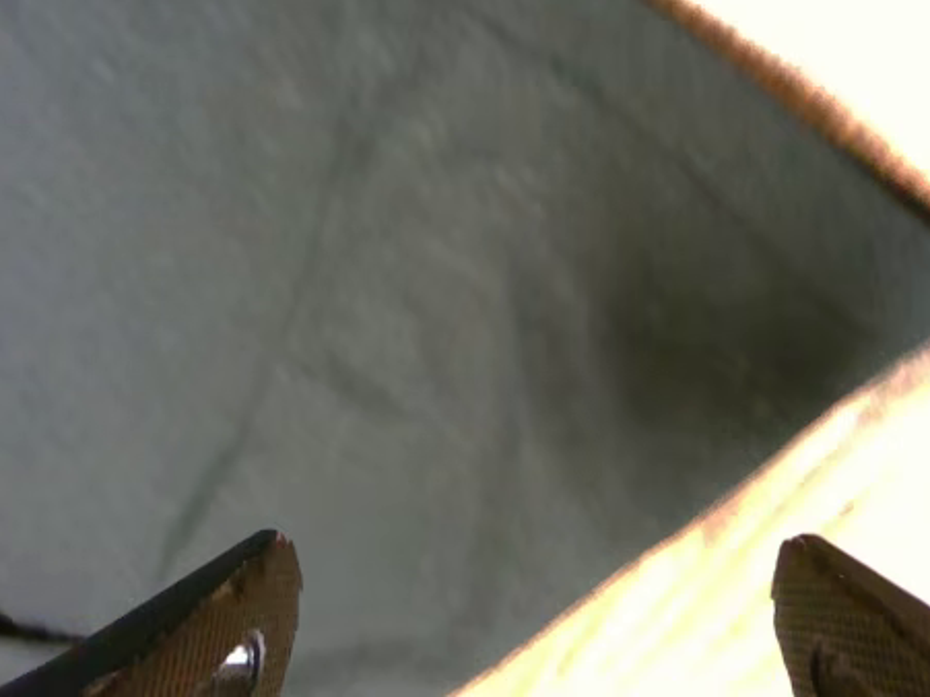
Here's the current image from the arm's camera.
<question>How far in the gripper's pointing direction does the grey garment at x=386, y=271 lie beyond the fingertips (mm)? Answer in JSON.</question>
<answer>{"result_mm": 77}</answer>
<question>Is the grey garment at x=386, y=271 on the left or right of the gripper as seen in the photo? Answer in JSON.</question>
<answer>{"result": "left"}</answer>
